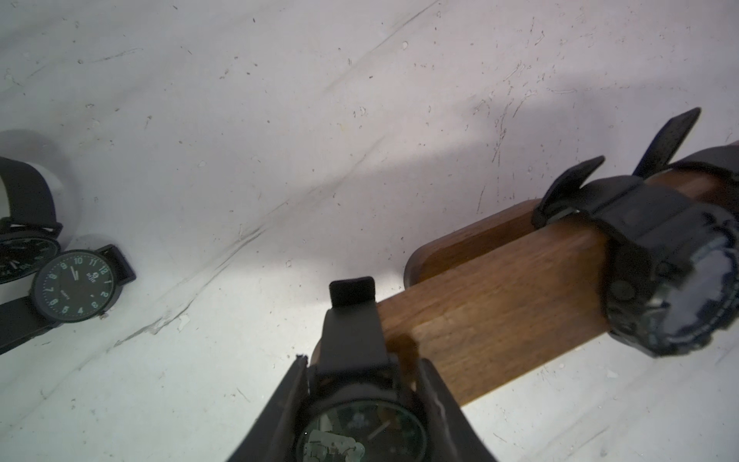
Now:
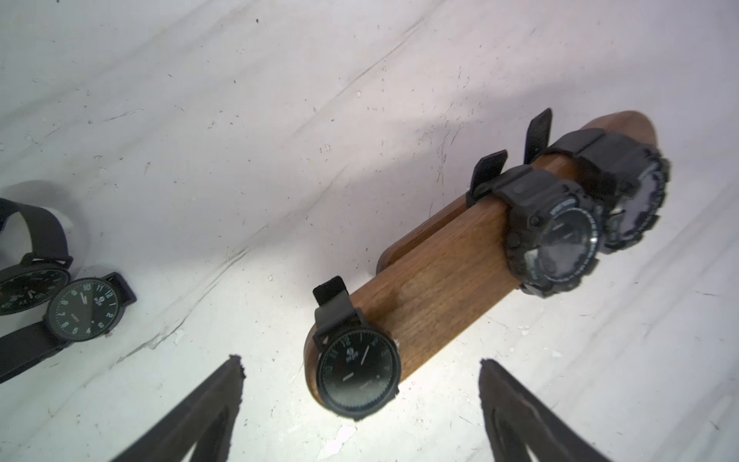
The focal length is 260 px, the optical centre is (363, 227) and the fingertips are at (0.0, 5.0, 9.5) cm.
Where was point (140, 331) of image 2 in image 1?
[140, 313]
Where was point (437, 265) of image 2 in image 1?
[508, 290]
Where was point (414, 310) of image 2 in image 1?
[465, 342]
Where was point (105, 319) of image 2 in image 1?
[100, 298]
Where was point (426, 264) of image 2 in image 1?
[495, 287]
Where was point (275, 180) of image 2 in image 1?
[298, 148]
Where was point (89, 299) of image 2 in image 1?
[81, 275]
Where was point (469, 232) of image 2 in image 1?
[559, 256]
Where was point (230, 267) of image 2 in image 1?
[243, 247]
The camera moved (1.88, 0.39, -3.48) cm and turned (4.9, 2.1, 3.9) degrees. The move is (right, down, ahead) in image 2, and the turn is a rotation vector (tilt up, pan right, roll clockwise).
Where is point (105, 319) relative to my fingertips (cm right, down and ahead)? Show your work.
Match in image 1: (100, 298)
Lens distortion: small
Without the rotation = (100, 298) rotated by (-4.9, -2.1, -3.9) degrees = (78, 346)
Disparity in x = 78 - 105 = -27 px
Pixels from centre = 78 - 363 = -285 px
Depth = (focal length * move right - pixels from centre * move ahead) / disparity = (260 * 1.88 - (-285) * (-3.48)) / (-27) = (488.8 - 991.8) / (-27) = -503 / (-27) = 18.6 cm
Right of the camera ~ -18.5 cm
Down from the camera ~ 6.2 cm
Offset = (right, down, depth) - fingertips = (-18.5, 6.2, 18.6) - (0.0, 5.0, 9.5) = (-18.5, 1.2, 9.1) cm
Is that point where the fingertips would close? no
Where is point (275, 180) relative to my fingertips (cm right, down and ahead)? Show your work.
Match in image 1: (298, 148)
Lens distortion: small
Without the rotation = (298, 148) rotated by (-4.9, -2.1, -3.9) degrees = (285, 176)
Disparity in x = 285 - 275 = 10 px
Pixels from centre = 285 - 363 = -78 px
Depth = (focal length * move right - pixels from centre * move ahead) / disparity = (260 * 1.88 - (-78) * (-3.48)) / 10 = (488.8 - 271.44) / 10 = 217.36 / 10 = 21.7 cm
Right of the camera ~ -7.4 cm
Down from the camera ~ -3.7 cm
Offset = (right, down, depth) - fingertips = (-7.4, -3.7, 21.7) - (0.0, 5.0, 9.5) = (-7.4, -8.7, 12.2) cm
Is that point where the fingertips would close? no
